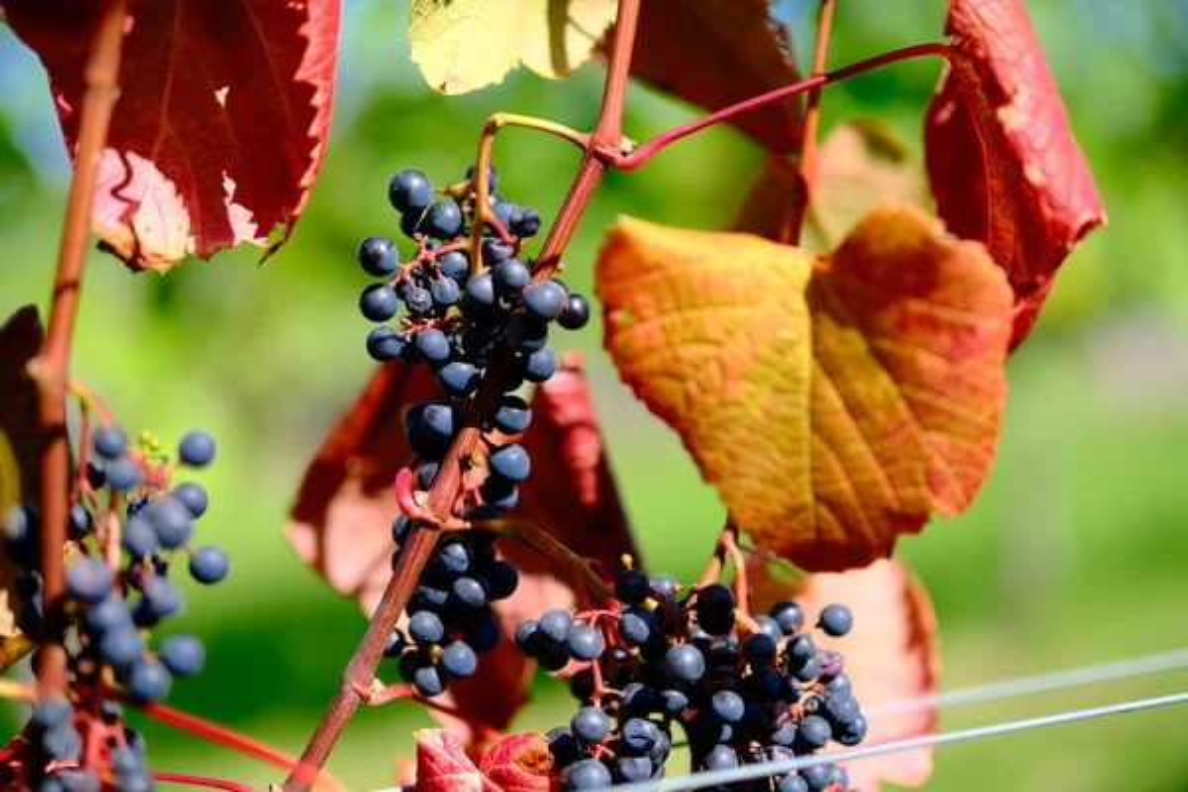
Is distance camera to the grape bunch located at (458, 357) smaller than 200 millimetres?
No.
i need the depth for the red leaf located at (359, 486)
676 millimetres.
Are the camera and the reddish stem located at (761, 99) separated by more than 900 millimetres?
No.
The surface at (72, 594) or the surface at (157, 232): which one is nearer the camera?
The surface at (72, 594).
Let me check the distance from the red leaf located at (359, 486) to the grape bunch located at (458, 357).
154 millimetres.
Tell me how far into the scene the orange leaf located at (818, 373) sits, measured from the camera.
525 millimetres.
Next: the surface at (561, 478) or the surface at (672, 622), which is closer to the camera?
The surface at (672, 622).
